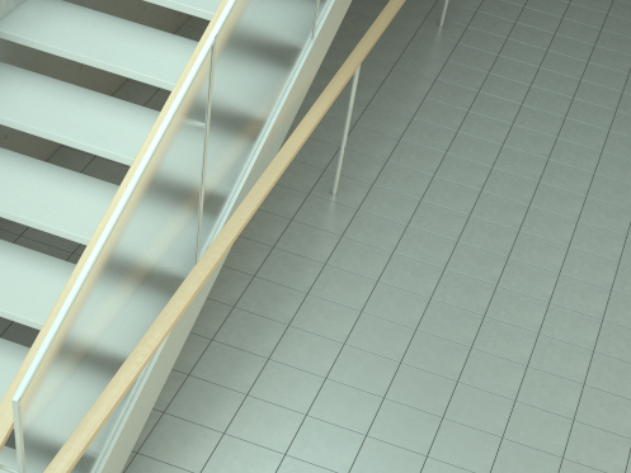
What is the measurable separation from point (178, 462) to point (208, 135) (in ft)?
4.67

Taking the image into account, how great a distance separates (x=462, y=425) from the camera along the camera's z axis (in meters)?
5.66

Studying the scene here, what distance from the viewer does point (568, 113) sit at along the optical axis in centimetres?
869

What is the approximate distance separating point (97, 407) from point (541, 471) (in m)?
2.45

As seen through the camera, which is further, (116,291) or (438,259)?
(438,259)

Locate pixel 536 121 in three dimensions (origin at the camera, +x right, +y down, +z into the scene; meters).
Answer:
(1.55, -0.74, 8.52)

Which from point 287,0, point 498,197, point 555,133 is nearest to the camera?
point 287,0

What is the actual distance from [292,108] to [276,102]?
283 mm

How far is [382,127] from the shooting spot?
8.11 meters

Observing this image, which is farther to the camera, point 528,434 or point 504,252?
point 504,252

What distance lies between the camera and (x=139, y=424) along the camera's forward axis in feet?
16.2

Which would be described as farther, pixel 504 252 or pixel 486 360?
pixel 504 252

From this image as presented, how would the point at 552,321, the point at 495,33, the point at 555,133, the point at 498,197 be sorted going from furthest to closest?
1. the point at 495,33
2. the point at 555,133
3. the point at 498,197
4. the point at 552,321

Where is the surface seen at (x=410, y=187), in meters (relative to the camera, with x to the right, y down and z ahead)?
(0.60, -0.28, 7.53)

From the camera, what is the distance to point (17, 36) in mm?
6176

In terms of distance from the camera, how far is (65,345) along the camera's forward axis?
3929 mm

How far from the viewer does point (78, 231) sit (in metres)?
5.41

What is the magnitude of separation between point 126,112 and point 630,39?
5237 millimetres

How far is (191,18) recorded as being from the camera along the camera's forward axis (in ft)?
29.5

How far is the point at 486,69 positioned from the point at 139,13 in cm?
263

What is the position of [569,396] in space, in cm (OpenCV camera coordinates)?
(137, 82, 600)

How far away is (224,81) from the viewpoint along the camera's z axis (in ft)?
16.3

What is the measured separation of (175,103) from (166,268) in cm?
69
